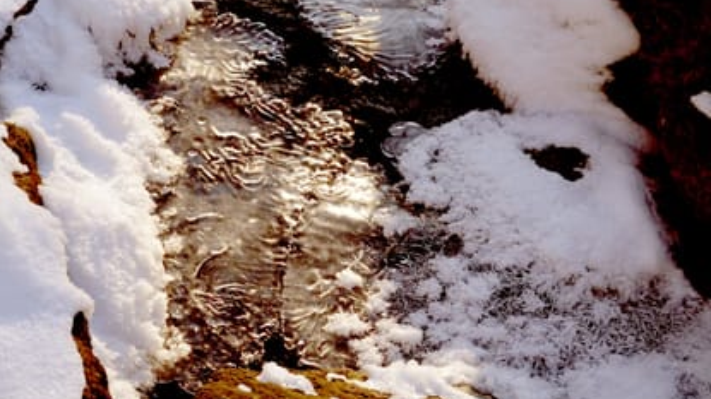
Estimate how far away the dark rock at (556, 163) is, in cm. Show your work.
Edges: (525, 148), (583, 175)
Actual size ≈ 26.7 cm
Apparent size = √((583 − 525)² + (175 − 148)²) = 64 px
Focal length ≈ 920 px
Depth = focal length × actual size / apparent size = 920 × 26.7 / 64 = 383.8 cm
